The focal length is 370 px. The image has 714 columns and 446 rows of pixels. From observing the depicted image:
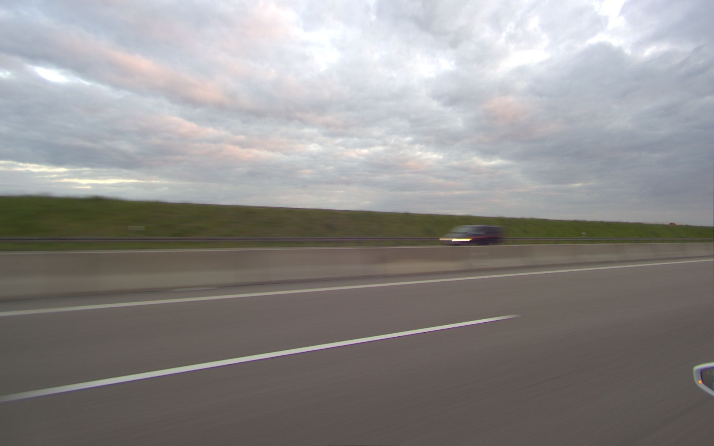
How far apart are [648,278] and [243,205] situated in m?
30.4

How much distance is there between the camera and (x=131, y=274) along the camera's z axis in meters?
7.71

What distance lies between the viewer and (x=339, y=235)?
34.7 metres

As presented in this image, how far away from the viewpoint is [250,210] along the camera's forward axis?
33.6 m

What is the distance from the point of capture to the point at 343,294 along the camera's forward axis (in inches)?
309

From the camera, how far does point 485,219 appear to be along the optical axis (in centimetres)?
4891

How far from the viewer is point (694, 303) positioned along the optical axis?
7523 mm

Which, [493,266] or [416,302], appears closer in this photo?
[416,302]

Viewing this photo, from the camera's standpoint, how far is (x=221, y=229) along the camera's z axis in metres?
30.4

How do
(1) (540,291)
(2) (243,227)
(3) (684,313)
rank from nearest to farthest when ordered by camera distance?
(3) (684,313) → (1) (540,291) → (2) (243,227)

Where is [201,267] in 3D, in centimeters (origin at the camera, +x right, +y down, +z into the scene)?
(-363, 92, 839)

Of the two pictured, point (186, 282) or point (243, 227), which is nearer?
point (186, 282)

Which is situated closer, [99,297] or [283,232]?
[99,297]

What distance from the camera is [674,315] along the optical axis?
637cm

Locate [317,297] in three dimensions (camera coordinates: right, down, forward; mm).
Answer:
(-855, 1410, 7483)

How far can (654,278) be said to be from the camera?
1137cm

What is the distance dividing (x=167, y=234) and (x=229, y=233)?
450 centimetres

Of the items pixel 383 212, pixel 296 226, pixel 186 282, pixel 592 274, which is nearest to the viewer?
pixel 186 282

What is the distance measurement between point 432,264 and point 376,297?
4707 mm

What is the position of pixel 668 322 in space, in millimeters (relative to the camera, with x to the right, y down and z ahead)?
(5040, 1515, 5983)

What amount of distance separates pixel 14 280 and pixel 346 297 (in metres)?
6.18

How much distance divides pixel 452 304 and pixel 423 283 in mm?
2438

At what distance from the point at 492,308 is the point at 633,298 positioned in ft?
12.3
